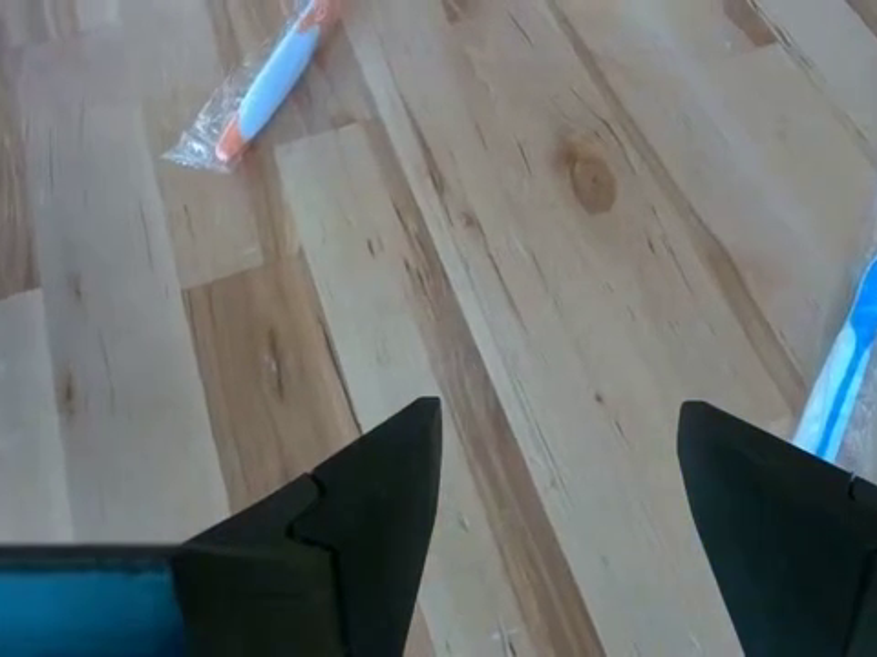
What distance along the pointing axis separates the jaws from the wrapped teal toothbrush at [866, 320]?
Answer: Roughly 91 millimetres
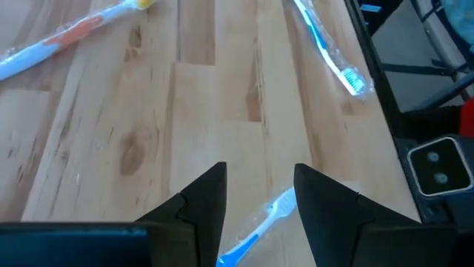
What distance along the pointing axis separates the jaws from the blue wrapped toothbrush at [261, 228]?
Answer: Roughly 41 millimetres
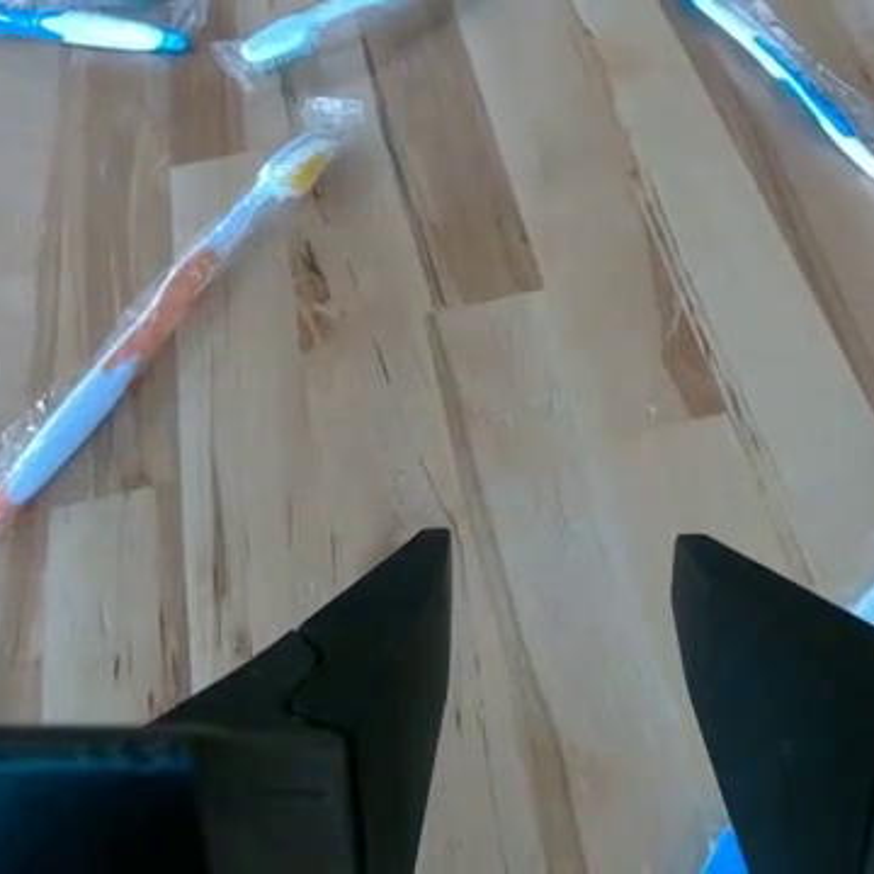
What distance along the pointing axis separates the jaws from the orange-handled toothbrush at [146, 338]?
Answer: Roughly 173 millimetres
